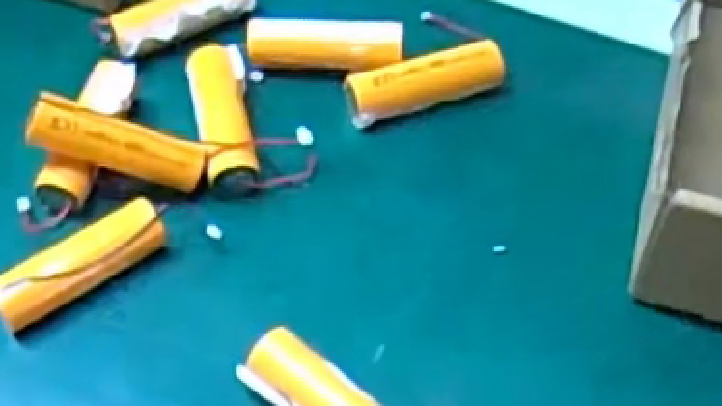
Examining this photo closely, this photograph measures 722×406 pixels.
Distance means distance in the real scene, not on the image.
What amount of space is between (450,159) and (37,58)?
20.7cm

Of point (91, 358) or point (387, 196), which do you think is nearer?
point (91, 358)

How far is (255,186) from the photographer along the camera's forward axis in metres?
0.488

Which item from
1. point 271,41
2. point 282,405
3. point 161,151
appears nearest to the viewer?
point 282,405

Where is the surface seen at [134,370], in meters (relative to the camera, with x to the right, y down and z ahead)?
(-0.088, 0.065, 0.441)

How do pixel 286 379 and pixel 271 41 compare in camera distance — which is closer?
pixel 286 379

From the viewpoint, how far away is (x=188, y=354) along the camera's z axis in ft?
1.469

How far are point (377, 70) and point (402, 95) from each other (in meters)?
0.018

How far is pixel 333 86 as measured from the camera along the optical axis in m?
0.526

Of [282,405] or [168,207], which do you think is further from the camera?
[168,207]

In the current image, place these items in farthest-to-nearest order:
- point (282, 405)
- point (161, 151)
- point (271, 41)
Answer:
1. point (271, 41)
2. point (161, 151)
3. point (282, 405)

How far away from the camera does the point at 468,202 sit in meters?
0.485

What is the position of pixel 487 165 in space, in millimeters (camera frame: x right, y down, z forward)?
(56, -17, 497)

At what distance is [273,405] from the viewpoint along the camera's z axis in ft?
1.357

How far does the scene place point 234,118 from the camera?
498 mm

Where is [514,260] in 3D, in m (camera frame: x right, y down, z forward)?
(0.064, 0.024, 0.468)

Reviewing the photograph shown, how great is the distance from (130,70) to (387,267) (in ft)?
0.480

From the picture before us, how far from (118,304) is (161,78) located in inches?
5.05

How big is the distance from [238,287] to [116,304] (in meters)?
0.049

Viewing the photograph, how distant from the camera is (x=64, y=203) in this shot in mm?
472

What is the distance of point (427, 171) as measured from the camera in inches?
19.56

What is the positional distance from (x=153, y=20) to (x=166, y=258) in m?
0.124

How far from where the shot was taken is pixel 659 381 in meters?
0.441
